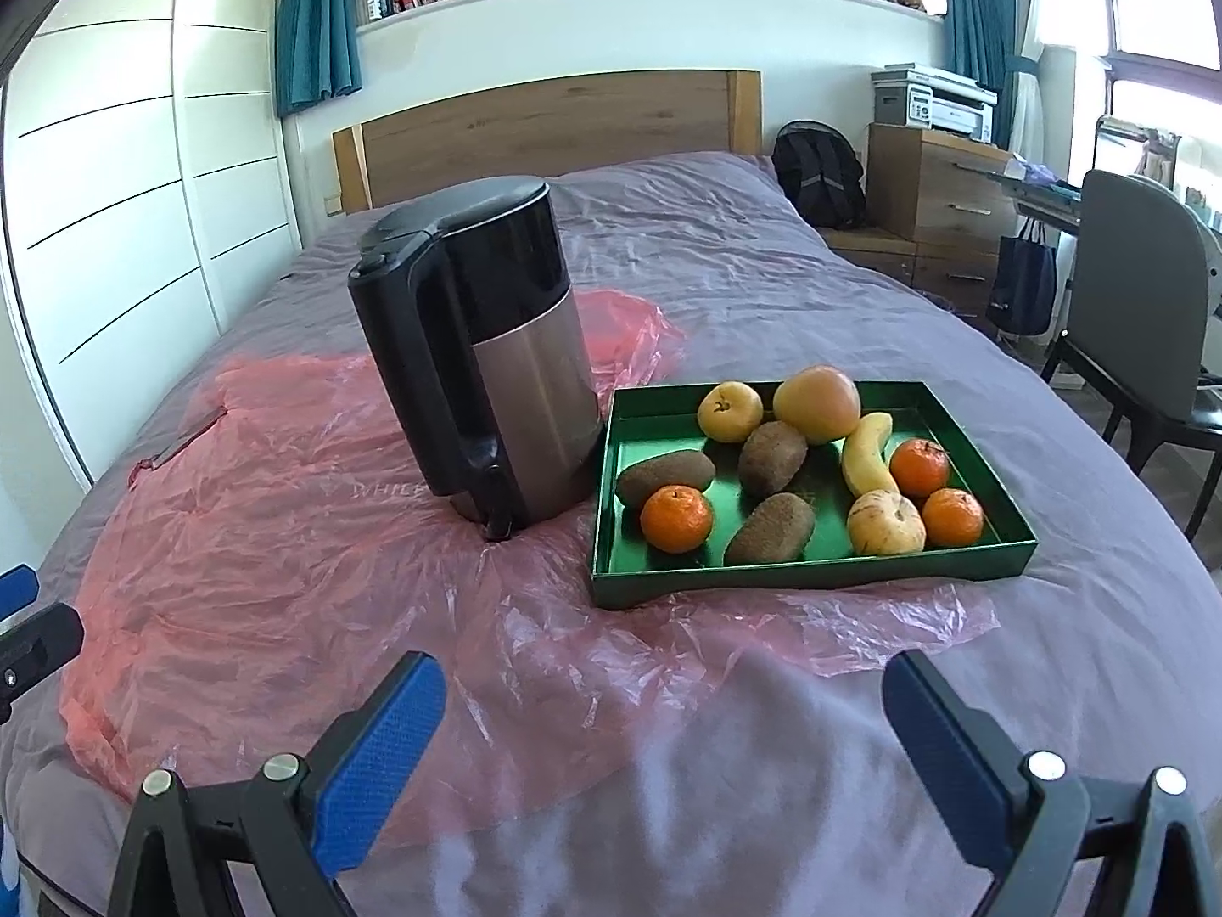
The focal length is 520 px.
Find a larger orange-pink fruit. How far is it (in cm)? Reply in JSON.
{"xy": [816, 404], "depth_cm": 38.8}
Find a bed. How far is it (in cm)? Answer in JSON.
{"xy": [849, 290], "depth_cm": 76.1}
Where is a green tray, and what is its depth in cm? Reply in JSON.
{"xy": [815, 566], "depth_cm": 28.8}
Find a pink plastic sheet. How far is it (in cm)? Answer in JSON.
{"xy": [280, 545], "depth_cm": 36.0}
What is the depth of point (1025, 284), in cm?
130.2
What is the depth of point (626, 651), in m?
0.272
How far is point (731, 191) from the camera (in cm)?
128.6
